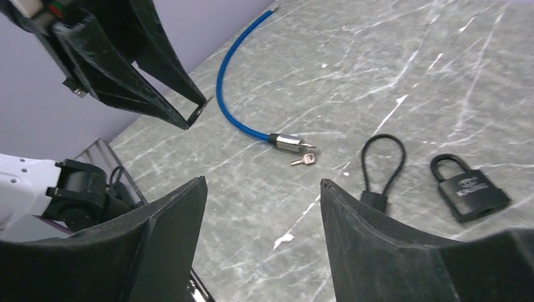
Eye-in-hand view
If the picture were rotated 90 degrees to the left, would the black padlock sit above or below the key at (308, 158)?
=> above
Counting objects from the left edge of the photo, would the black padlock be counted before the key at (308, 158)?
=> no
